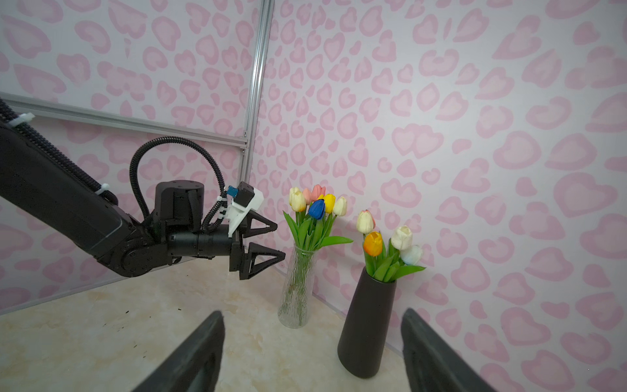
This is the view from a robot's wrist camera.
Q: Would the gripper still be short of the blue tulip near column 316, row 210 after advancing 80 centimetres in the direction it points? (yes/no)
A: no
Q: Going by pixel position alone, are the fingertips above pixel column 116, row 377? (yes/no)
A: yes
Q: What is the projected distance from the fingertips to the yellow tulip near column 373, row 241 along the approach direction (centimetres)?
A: 24.6 centimetres
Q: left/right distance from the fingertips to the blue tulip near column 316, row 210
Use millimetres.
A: 17 millimetres right
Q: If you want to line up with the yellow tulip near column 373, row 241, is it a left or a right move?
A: right
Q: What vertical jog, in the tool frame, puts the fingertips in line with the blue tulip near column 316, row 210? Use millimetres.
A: 157 millimetres down
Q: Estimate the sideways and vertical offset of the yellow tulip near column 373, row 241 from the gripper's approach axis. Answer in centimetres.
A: 11.1 centimetres right / 14.9 centimetres down
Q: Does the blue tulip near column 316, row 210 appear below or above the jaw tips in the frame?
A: above
